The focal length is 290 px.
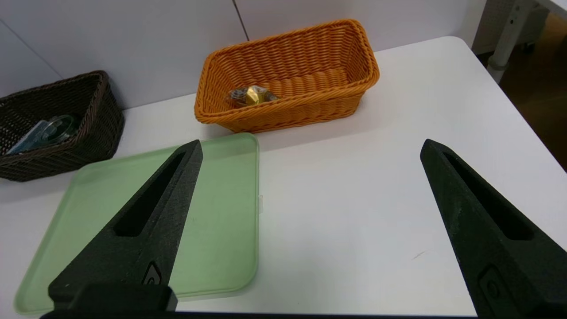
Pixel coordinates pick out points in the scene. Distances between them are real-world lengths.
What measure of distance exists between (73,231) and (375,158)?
517 millimetres

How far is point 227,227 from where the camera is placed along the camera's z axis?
0.421 meters

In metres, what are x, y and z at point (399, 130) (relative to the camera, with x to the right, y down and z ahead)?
(0.179, -0.048, 0.451)

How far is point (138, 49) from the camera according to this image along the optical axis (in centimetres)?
55.6

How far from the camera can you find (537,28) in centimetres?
140.4

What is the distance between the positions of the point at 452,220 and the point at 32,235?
26.19 inches

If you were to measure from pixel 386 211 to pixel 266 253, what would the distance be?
16.9cm

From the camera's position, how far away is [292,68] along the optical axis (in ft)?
1.860

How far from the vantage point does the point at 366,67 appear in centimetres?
44.0

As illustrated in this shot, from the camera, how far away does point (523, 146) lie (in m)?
0.388

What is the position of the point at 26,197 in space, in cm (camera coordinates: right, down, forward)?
(-52.0, 7.3, 57.0)

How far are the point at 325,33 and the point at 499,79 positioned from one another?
0.722 meters

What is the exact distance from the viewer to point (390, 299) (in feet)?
1.051

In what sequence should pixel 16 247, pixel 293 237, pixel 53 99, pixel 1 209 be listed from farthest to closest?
pixel 53 99 → pixel 1 209 → pixel 16 247 → pixel 293 237

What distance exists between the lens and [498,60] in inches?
34.10

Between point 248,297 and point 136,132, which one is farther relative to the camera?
point 136,132

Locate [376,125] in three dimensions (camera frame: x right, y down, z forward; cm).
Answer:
(14.7, -5.9, 46.9)

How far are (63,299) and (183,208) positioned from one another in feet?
0.140

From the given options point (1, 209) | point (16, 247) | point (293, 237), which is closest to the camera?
point (293, 237)

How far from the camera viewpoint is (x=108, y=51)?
1.828 ft

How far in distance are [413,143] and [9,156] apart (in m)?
0.671

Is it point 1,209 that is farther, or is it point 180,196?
point 1,209

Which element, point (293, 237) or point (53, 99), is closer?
point (293, 237)
